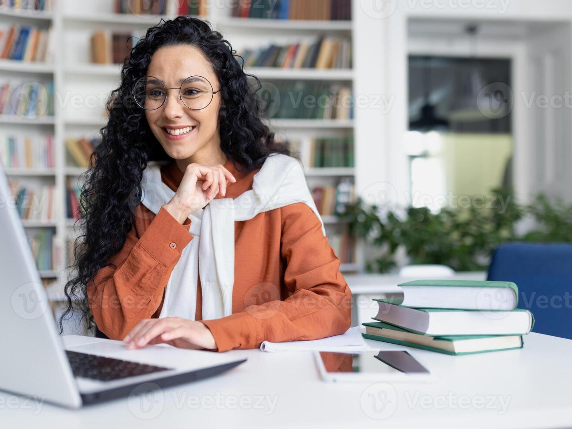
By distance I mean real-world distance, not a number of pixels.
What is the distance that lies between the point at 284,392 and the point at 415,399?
17 centimetres

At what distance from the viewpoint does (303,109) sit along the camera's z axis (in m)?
4.38

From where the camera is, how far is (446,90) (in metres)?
5.53

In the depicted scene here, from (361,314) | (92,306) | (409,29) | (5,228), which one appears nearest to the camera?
(5,228)

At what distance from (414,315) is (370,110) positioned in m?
3.67

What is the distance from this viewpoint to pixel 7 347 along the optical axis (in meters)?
0.72

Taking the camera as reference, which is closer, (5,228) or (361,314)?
(5,228)

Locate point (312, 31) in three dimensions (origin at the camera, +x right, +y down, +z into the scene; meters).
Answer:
(0.20, -1.38, 4.53)

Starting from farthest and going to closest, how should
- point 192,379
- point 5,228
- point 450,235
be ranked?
point 450,235
point 192,379
point 5,228

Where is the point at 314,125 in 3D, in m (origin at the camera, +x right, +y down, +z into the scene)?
(0.21, -0.64, 4.33)

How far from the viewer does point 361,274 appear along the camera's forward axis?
448 centimetres

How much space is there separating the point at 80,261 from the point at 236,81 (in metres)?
0.63

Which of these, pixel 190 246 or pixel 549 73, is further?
pixel 549 73

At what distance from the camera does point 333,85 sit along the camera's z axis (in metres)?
4.57

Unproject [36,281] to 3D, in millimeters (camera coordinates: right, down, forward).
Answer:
(-263, 71, 636)

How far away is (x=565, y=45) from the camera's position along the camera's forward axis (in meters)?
4.87

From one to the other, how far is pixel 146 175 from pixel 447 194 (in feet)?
14.7

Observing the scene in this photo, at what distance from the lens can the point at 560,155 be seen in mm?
4957

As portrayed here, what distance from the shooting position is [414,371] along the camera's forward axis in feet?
2.72

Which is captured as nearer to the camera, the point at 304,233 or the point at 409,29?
the point at 304,233

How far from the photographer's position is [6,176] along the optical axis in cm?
61

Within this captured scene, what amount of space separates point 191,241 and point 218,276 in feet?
0.40

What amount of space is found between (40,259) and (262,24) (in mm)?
2250
